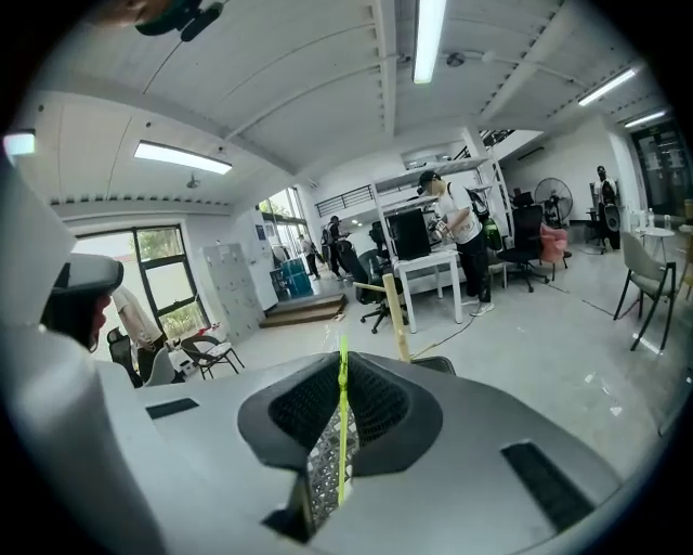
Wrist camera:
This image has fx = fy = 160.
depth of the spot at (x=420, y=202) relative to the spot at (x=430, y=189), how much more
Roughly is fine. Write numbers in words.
Forty-eight centimetres.
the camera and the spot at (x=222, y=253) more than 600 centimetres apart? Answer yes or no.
No.
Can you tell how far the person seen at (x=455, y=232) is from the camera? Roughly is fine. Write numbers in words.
One hundred fifty-three centimetres.
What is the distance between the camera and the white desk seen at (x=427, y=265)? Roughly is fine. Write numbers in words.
One hundred forty-two centimetres.
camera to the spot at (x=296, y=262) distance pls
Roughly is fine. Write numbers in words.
Three hundred ninety-four centimetres.
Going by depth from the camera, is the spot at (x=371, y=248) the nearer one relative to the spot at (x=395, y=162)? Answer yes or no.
Yes.
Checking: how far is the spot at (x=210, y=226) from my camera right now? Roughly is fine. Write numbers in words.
Two hundred seventy-three centimetres.
